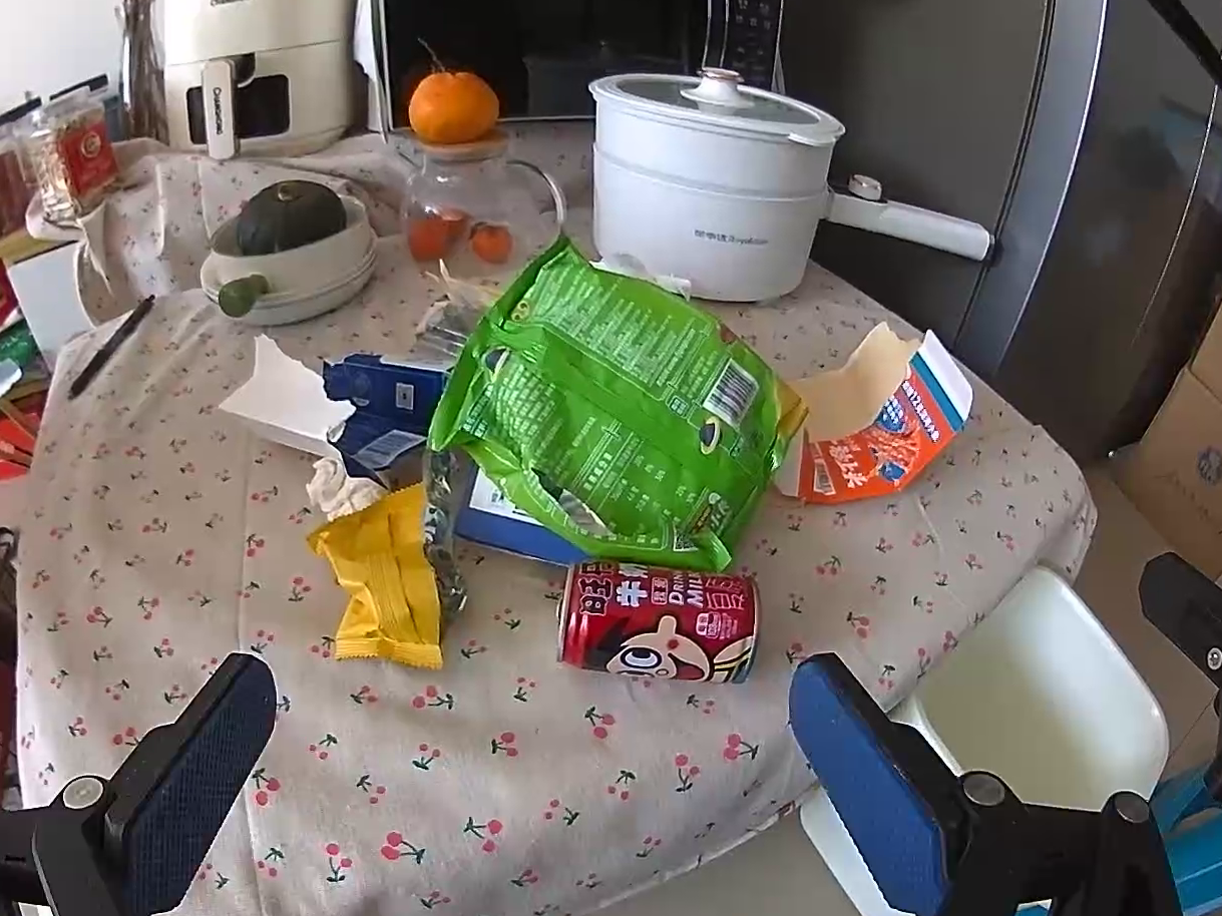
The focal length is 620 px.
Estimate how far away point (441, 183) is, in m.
0.52
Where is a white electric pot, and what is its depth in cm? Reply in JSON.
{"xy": [713, 186], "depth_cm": 44.0}
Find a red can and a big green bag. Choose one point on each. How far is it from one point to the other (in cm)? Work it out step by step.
Red can: pixel (660, 623), depth ≈ 25.1 cm
Big green bag: pixel (606, 408), depth ≈ 29.0 cm
Offset across the image ≈ 9.6 cm
Depth offset = 29.0 − 25.1 = 3.9 cm
Total distance = √(offset across the image² + depth offset²) = √(9.6² + 3.9²) = 10.4 cm
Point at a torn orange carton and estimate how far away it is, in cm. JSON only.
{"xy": [875, 428], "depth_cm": 37.4}
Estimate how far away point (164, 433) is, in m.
0.40
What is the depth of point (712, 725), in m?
0.26
